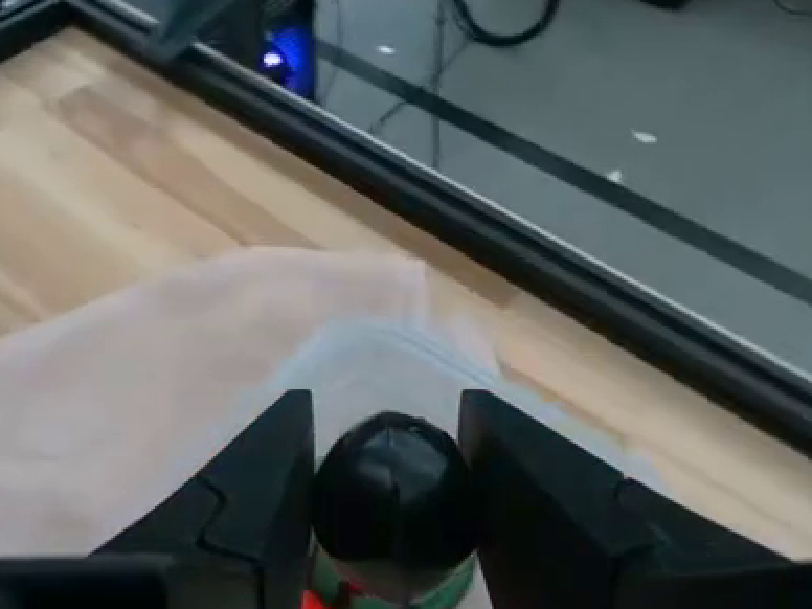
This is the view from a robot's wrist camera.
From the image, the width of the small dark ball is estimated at 0.023 metres.
